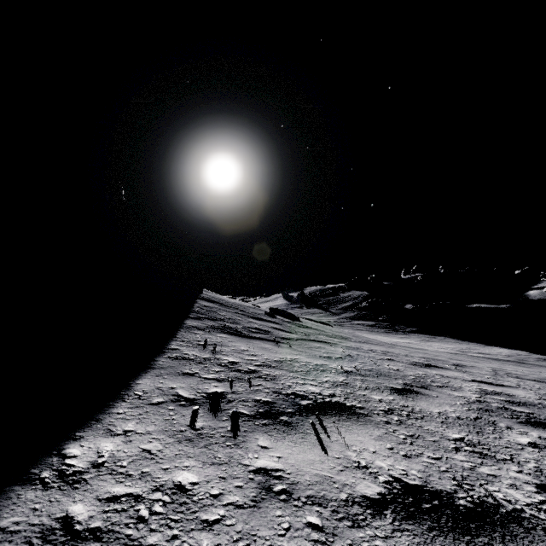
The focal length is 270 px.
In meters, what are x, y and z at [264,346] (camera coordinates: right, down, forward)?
(-0.14, 1.18, 4.37)

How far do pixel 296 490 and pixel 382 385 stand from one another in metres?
2.32

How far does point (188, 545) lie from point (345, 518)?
1.88ft

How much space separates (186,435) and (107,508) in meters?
0.54

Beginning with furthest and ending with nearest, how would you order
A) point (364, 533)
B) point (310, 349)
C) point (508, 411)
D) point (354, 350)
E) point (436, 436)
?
point (354, 350)
point (310, 349)
point (508, 411)
point (436, 436)
point (364, 533)

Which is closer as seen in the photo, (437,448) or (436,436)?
(437,448)

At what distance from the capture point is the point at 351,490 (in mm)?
1201

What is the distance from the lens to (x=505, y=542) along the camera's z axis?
3.33 ft

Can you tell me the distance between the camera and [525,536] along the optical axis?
41.7 inches

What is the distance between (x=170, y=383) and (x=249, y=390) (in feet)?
2.10

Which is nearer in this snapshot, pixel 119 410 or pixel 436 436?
pixel 119 410

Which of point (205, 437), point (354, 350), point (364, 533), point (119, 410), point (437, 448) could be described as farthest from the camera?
point (354, 350)

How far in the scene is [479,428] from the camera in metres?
2.17

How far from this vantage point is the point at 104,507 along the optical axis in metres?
0.92

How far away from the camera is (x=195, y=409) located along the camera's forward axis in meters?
1.70

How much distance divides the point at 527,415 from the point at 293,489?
2.92 metres

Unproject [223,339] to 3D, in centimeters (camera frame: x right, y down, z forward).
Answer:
(-81, 109, 450)

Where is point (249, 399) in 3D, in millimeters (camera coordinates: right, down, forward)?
(-178, 963, 2074)

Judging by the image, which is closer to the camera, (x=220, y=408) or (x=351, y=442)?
(x=351, y=442)

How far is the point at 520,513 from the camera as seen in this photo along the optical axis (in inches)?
47.0

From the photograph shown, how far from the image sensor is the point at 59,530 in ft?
2.68

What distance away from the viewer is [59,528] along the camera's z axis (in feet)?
2.69

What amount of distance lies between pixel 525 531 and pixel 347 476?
685 millimetres
